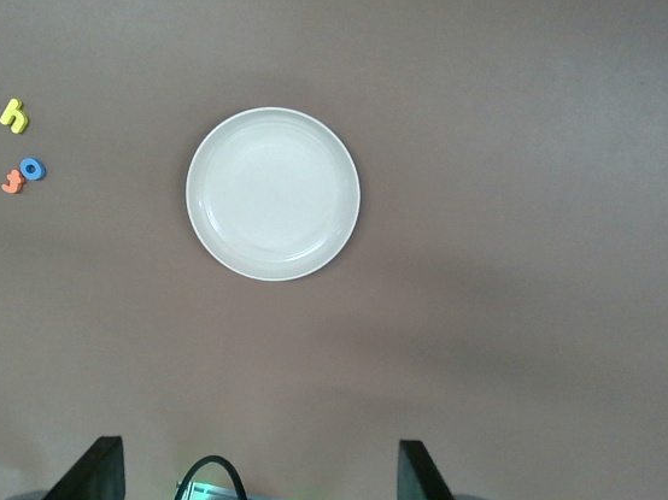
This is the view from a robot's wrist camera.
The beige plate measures 0.199 m across.
